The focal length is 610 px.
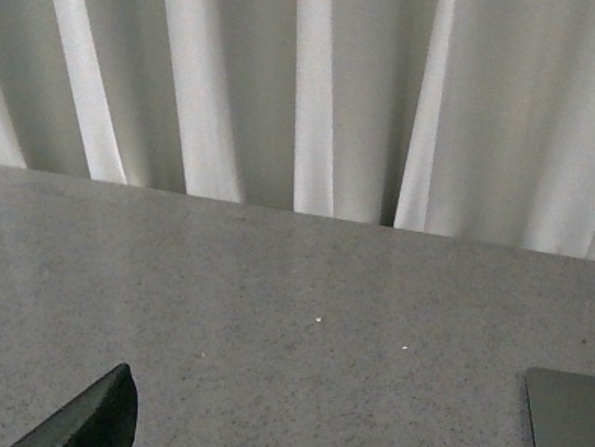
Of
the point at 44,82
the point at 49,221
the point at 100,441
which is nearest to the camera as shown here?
the point at 100,441

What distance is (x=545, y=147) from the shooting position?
65.9 cm

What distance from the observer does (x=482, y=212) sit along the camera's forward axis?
72.0 centimetres

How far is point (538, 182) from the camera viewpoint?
2.232 ft

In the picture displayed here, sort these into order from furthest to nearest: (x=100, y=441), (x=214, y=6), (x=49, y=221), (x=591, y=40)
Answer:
1. (x=49, y=221)
2. (x=214, y=6)
3. (x=591, y=40)
4. (x=100, y=441)

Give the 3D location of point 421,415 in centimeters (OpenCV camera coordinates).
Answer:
(9.7, 15.0, 45.9)

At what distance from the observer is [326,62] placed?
63.8cm

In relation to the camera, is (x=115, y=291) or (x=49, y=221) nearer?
(x=115, y=291)

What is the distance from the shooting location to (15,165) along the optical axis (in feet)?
2.901

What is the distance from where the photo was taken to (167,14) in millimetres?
686

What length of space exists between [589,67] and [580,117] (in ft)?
0.165

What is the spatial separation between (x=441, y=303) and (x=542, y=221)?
0.619 feet

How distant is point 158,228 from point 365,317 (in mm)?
289

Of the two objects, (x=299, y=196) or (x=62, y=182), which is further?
(x=62, y=182)

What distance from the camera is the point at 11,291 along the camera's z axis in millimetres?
604

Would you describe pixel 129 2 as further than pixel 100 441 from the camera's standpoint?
Yes

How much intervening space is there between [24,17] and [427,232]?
22.28 inches

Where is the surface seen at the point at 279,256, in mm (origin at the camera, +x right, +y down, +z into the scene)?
(-19, 37, 671)

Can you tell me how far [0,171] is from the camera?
2.854 ft

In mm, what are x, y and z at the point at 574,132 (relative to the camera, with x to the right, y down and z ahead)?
(289, -95, 622)

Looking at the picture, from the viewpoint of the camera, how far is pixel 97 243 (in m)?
0.692

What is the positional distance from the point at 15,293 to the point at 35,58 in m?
0.353

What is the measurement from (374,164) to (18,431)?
455mm
